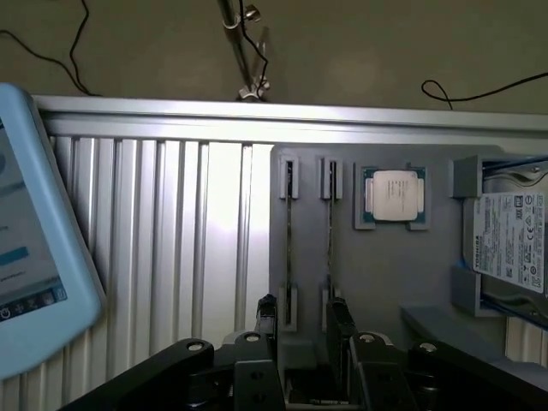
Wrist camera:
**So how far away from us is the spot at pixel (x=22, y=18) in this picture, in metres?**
1.148 metres

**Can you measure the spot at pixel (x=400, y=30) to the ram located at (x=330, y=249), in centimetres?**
113.7 centimetres

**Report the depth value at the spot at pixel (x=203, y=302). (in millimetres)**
302 millimetres

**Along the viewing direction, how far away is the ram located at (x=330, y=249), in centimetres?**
28.7 centimetres

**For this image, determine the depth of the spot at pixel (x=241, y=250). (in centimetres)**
30.2 centimetres

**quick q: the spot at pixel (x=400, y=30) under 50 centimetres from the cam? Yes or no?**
no

